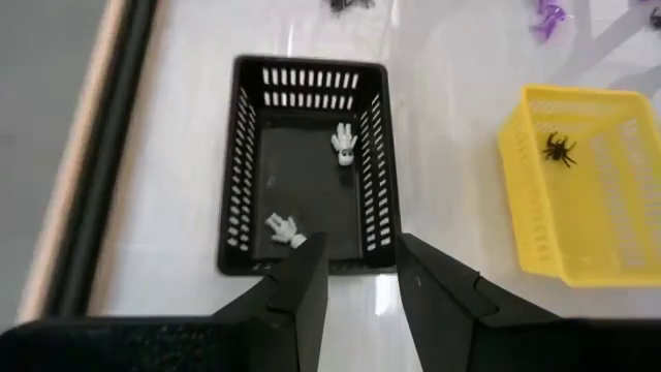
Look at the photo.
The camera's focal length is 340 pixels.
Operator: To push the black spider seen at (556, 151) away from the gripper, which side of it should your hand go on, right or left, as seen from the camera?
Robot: left
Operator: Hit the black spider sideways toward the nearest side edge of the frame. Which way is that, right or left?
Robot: right
